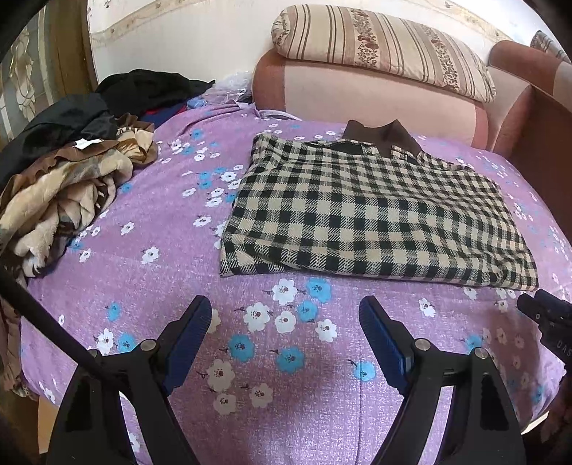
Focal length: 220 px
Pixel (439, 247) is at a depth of 0.196 m.
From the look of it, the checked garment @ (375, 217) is 0.227 m from the camera.
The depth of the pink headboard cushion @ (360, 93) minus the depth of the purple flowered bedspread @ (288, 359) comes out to 0.348 m.
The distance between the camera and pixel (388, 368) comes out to 0.070 m.
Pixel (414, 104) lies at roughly 0.490 m from the camera.
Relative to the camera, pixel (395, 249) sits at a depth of 0.196 m.
